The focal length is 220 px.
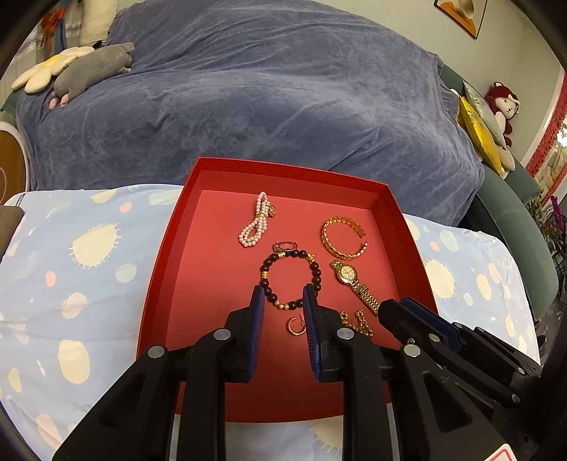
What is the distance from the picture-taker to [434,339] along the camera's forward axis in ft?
0.275

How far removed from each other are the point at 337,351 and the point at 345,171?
2.256 feet

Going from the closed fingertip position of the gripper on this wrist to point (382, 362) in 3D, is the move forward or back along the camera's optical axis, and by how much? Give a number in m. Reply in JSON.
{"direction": "back", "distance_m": 0.065}

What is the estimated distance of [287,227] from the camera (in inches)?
9.76

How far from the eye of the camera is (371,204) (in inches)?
11.26

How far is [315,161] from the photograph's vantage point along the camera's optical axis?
25.57 inches

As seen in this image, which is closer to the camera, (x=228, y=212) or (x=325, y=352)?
(x=325, y=352)

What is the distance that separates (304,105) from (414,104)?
0.677 m

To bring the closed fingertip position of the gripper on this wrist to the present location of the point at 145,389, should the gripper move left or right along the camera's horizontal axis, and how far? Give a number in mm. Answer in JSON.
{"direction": "left", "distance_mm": 43}

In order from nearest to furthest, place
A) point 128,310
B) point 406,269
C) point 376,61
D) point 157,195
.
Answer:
point 128,310, point 406,269, point 157,195, point 376,61

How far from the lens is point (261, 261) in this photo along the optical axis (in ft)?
0.705

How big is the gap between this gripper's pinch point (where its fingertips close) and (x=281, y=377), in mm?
80

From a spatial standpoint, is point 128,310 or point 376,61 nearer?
point 128,310

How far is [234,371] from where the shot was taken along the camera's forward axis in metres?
0.066

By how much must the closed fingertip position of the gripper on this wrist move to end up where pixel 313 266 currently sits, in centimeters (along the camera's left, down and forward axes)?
(-2.9, -0.7, 8.9)

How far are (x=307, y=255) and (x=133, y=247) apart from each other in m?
0.185

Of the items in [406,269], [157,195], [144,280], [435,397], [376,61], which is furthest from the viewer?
[376,61]

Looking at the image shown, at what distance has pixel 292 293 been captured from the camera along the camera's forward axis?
0.202 metres

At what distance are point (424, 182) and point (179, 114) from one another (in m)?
0.893

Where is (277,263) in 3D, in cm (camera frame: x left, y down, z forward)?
(0.7, 2.5, 21.8)

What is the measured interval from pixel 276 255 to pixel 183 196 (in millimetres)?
108

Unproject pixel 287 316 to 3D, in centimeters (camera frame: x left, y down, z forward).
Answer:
(-0.2, 6.9, 18.7)

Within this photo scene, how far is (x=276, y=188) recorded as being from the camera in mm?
263

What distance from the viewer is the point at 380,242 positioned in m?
0.262

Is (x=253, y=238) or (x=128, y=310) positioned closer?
(x=128, y=310)

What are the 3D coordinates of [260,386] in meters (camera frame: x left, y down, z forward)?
(0.019, 0.117, 0.145)

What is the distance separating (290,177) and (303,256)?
0.310 feet
